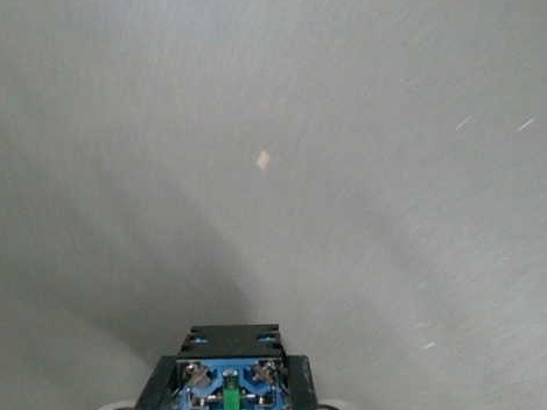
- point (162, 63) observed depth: 17.7 centimeters
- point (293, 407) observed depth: 12.3 centimeters
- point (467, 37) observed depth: 18.0 centimeters
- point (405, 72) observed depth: 18.0 centimeters
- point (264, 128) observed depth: 18.0 centimeters
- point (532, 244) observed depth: 18.7 centimeters
